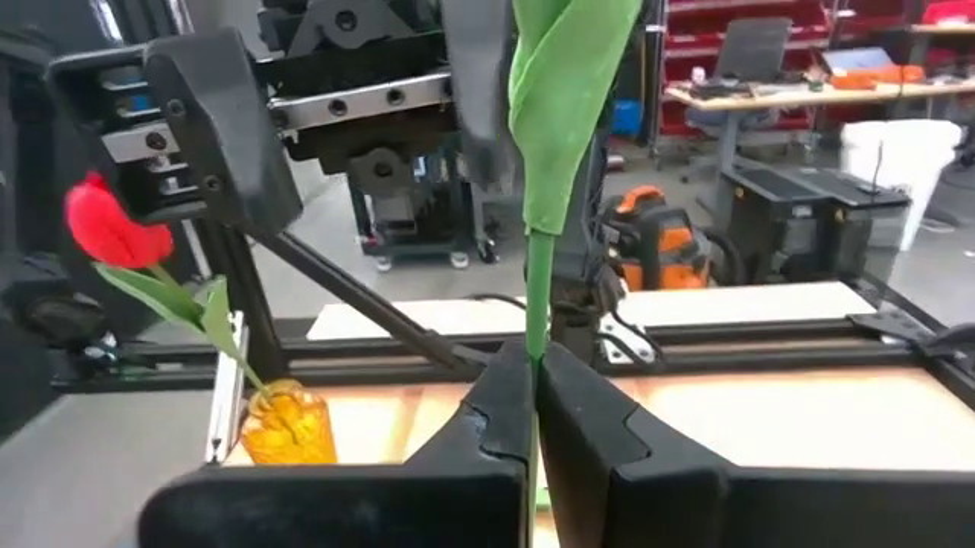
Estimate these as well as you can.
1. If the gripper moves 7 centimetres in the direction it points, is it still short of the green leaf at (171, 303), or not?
Yes
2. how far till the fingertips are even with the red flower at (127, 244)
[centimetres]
It's 12.5 centimetres.
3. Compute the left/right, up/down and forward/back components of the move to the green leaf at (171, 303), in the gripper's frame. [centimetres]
You'd move 19.2 centimetres left, 5.6 centimetres down and 15.9 centimetres forward.
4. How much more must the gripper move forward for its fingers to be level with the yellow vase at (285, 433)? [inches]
Close to 9.5 inches.
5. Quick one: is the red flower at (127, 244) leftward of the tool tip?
Yes
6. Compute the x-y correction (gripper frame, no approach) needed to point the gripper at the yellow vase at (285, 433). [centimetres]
Move 18.2 centimetres left and 21.0 centimetres down.
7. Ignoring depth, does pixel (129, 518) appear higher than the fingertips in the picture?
No.
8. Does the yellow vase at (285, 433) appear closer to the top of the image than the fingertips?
No.
